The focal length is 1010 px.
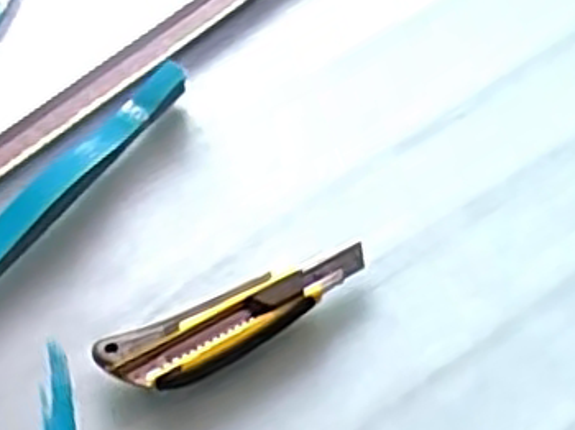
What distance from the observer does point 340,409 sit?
1.854ft

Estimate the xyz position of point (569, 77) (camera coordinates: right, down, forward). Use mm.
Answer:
(185, -90, 703)

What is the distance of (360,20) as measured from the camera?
0.697m

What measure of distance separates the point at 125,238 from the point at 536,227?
0.251m

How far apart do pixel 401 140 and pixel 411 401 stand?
0.572 ft

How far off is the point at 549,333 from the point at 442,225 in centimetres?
8.8

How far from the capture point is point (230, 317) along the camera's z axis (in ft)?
1.814

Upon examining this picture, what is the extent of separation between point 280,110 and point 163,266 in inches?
5.44

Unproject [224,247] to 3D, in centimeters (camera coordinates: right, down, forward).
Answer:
(-3.8, 1.9, 60.4)

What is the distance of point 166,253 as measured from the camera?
593 millimetres

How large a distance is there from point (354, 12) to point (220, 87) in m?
0.112

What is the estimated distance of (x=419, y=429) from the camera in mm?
566

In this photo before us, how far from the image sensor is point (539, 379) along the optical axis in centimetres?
59.0

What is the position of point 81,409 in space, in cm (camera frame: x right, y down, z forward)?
(-10.9, 10.4, 52.8)

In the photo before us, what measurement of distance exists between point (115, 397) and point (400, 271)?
186 mm

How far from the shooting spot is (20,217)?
562 mm

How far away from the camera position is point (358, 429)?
56.1cm

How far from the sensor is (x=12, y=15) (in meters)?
0.666
